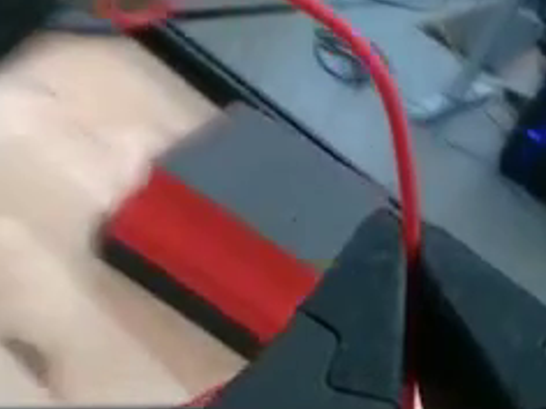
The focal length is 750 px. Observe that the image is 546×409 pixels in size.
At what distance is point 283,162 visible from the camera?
37.3 cm

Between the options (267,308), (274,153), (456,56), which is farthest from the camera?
(456,56)

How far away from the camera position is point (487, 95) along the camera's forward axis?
301.5 cm

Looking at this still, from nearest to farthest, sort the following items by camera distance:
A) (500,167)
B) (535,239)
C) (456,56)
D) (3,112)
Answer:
(3,112), (535,239), (500,167), (456,56)

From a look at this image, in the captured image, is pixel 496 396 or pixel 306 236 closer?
pixel 496 396

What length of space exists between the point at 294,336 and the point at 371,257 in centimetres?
2.2

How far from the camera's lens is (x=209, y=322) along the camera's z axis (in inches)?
13.44

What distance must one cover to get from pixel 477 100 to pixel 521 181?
1.834 ft

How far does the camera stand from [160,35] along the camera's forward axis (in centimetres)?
51.7

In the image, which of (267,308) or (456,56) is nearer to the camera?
(267,308)

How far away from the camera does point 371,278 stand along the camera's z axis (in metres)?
0.084

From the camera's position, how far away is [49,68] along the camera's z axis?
0.455 meters

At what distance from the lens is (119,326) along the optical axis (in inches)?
12.86

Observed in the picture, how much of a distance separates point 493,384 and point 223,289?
0.894ft

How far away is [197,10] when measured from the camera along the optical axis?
8.221 feet

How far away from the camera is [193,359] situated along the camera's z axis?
0.328 meters

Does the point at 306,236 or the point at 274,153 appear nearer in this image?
the point at 306,236

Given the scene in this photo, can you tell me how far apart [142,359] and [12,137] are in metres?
0.146

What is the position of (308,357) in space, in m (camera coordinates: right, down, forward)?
(0.003, 0.013, 0.067)

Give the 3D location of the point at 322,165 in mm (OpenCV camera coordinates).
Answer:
(26, -21, 387)

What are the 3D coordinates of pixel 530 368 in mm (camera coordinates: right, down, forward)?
(22, 14, 65)

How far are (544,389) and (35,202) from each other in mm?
331

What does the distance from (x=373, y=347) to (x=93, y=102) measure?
40.1 centimetres
